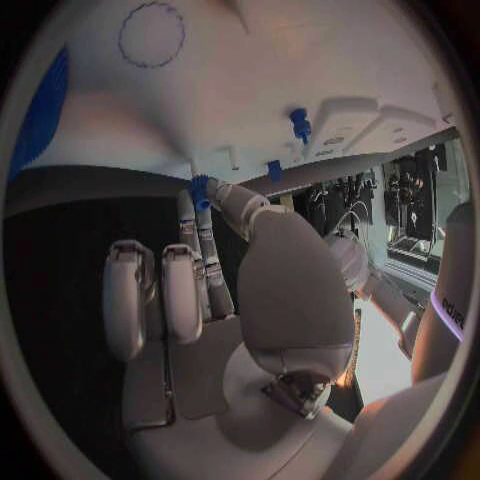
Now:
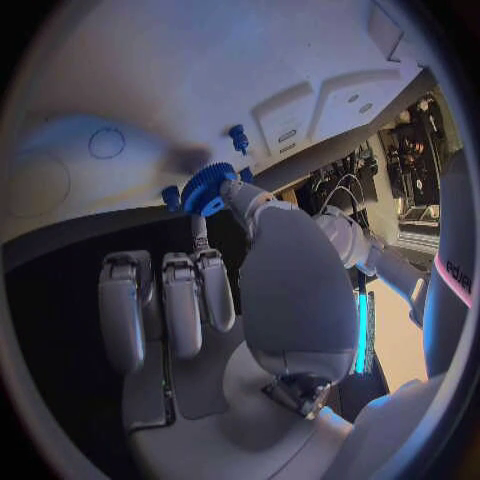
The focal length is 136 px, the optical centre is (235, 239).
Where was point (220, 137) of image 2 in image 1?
[281, 117]
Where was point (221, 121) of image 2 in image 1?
[295, 96]
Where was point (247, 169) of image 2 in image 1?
[277, 162]
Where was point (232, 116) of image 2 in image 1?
[308, 96]
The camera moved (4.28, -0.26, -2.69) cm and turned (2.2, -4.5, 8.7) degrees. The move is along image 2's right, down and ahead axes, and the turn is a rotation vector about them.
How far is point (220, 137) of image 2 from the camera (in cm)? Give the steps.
Same point in image 1: (281, 117)
Lens distortion: too large to triangulate
Depth by eye ≈ 10.8 cm
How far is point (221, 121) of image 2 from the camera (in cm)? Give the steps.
Same point in image 1: (295, 96)
Lens distortion: too large to triangulate
Depth by eye ≈ 9.0 cm
